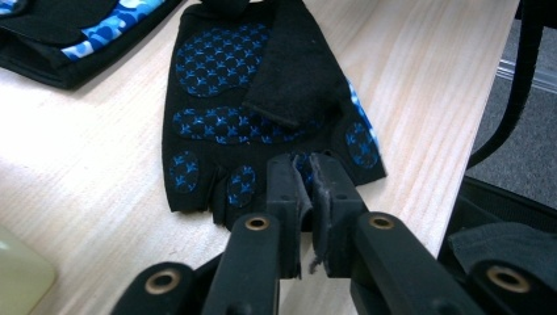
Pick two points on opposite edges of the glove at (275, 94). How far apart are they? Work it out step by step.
True size ≈ 8.1 cm
Opposite edges: (163, 132), (341, 73)
Apparent size = sqrt((341 - 163)^2 + (132 - 73)^2) = 188 px
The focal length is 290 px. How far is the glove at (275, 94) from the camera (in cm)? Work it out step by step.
Distance from the camera = focal length * true size / apparent size = 290 * 8.1 / 188 = 12.5 cm
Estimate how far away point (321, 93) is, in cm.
12.0
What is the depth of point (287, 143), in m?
0.118
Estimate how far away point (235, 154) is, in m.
0.117
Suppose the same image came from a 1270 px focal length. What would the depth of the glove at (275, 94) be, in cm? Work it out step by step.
Distance from the camera = focal length * true size / apparent size = 1270 * 8.1 / 188 = 54.7 cm
